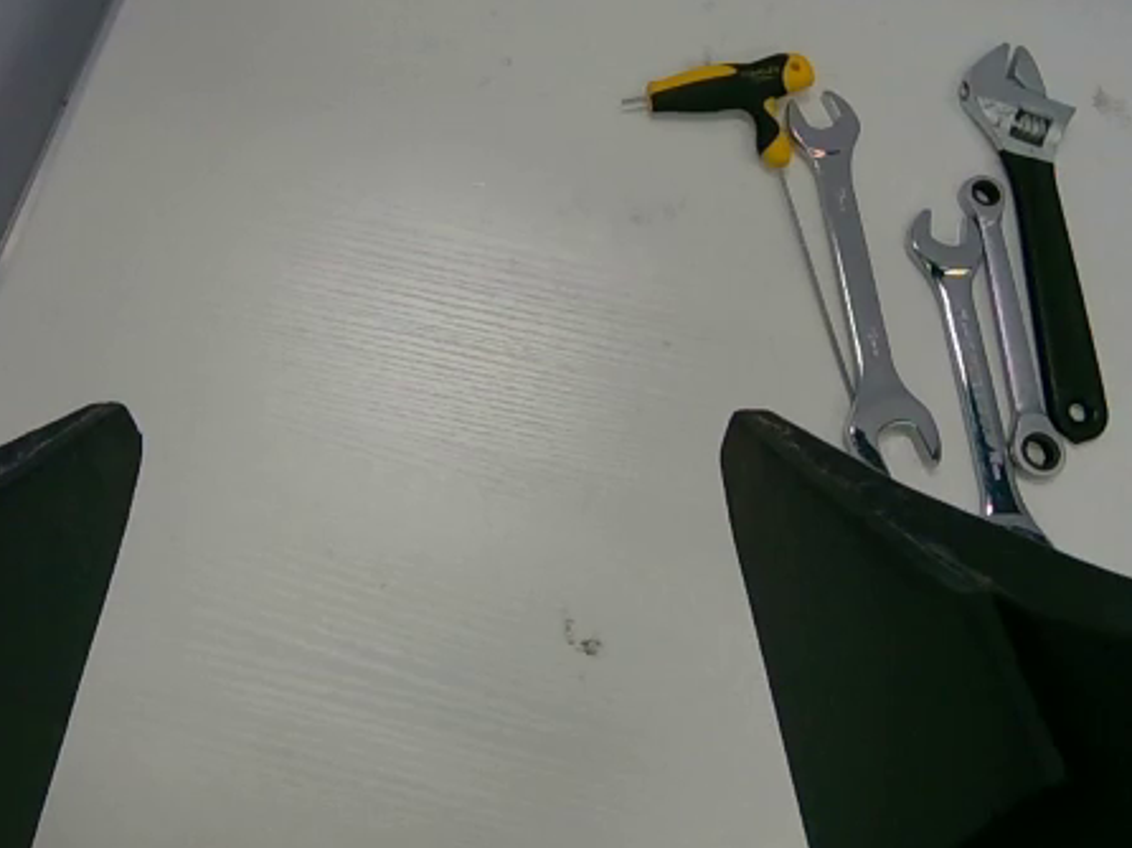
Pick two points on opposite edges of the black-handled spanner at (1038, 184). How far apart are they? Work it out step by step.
Real span ≈ 18.1 cm
Opposite edges: (999, 46), (1106, 425)
Apparent span = sqrt((1106 - 999)^2 + (425 - 46)^2) = 394 px
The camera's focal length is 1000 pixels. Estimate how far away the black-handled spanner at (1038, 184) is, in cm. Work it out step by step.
Distance = focal length * real span / apparent span = 1000 * 18.1 / 394 = 45.9 cm
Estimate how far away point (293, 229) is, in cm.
44.6
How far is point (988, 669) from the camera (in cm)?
7.6
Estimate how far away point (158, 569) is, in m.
0.40
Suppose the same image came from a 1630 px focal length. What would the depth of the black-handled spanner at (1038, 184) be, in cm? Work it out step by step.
Distance = focal length * real span / apparent span = 1630 * 18.1 / 394 = 74.9 cm
